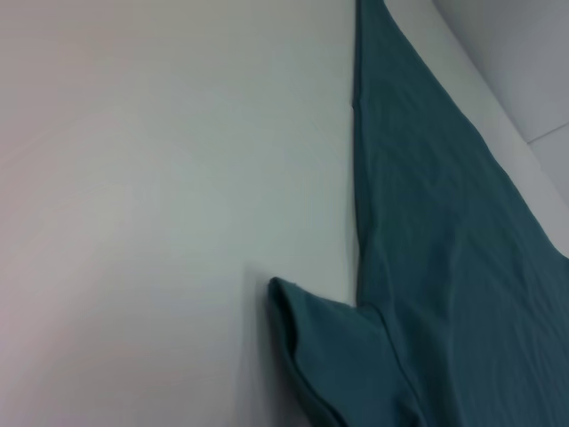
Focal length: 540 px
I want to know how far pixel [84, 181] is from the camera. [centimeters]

Somewhere near 17.9 cm.

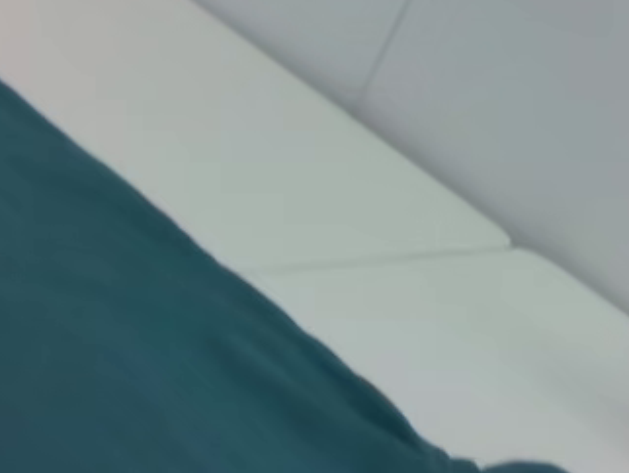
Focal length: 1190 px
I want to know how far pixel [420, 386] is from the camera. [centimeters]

Somewhere near 62.1 cm.

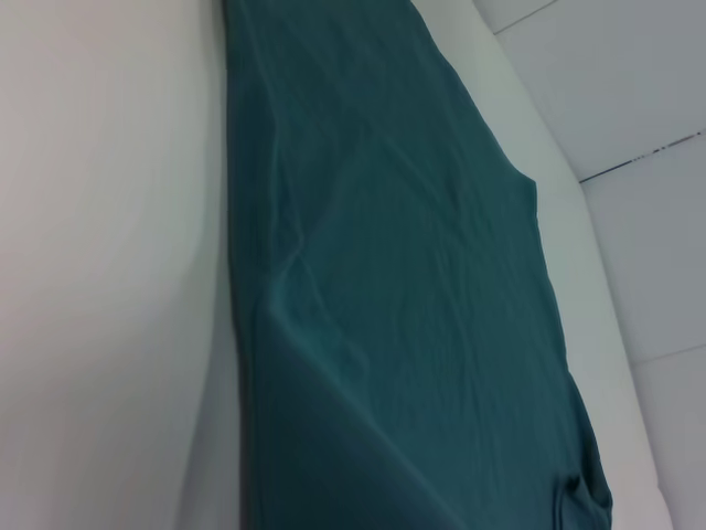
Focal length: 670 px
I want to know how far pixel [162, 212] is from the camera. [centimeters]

Somewhere near 25.7 cm.

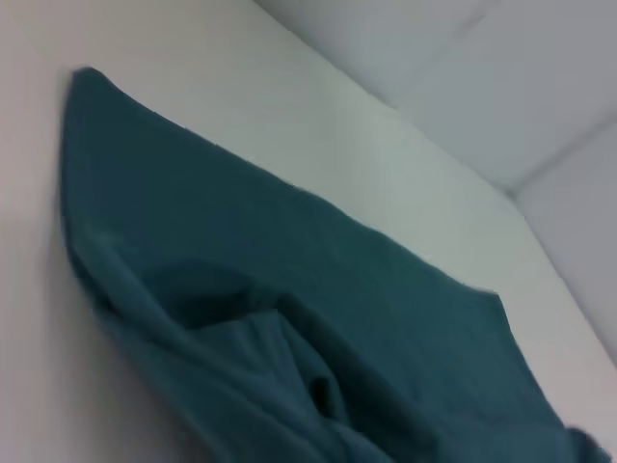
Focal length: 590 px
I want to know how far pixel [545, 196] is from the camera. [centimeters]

Somewhere near 112.1 cm.

